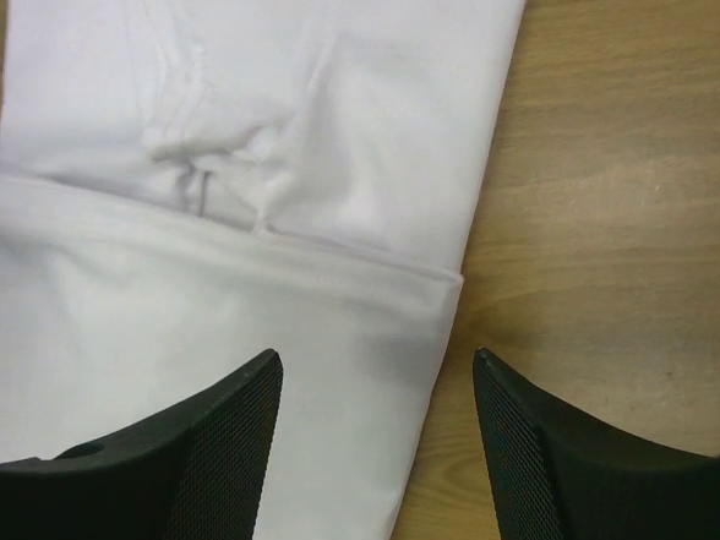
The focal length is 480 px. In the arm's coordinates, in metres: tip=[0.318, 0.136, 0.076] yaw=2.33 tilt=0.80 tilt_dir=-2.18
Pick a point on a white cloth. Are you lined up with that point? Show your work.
White cloth: pixel (321, 127)
Where the gripper would land if lowered vertically: (405, 333)
Error right in the picture ≈ -0.036 m
Error up in the picture ≈ 0.087 m
Picture right, in the arm's axes = (cos(yaw), sin(yaw)) = (cos(2.33), sin(2.33)) = (-0.688, 0.725)
Picture up, in the arm's axes = (-sin(yaw), cos(yaw)) = (-0.725, -0.688)
Move = error right × picture right + error up × picture up = -0.036 × (-0.688, 0.725) + 0.087 × (-0.725, -0.688) = (-0.038, -0.086) m
Goal = tip + move = (0.318, 0.136) + (-0.038, -0.086) = (0.280, 0.050) m
Distance to move = √((-0.038)² + (-0.086)²) = 0.094 m
Lined up (within 0.02 m)? 0.094 ≥ 0.02, so no
